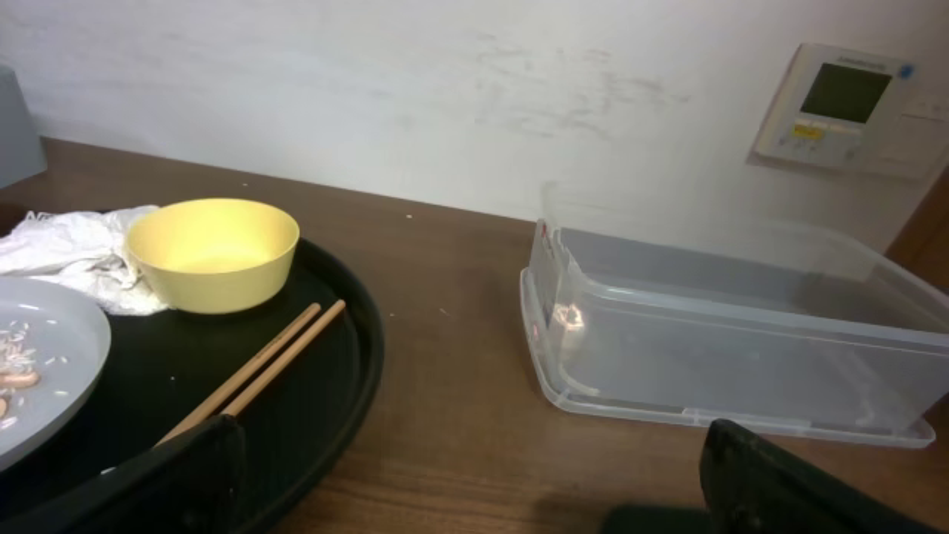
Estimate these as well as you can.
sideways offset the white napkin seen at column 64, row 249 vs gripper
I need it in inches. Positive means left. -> 11.4
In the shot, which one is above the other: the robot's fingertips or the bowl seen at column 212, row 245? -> the bowl seen at column 212, row 245
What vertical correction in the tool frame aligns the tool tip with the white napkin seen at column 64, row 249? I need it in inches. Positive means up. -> -2.4
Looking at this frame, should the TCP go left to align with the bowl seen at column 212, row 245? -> yep
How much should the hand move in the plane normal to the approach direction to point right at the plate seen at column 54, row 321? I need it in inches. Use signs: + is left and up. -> (11.0, -3.7)
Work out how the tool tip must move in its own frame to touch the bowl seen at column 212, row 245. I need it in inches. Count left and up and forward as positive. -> (8.8, -3.3, 12.1)
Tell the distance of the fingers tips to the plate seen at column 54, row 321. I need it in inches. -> 14.0
